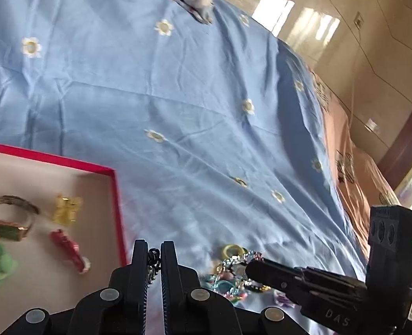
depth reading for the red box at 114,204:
30 cm
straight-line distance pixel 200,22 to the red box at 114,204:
54 cm
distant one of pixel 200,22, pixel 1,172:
Pixel 200,22
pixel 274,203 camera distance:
55 cm
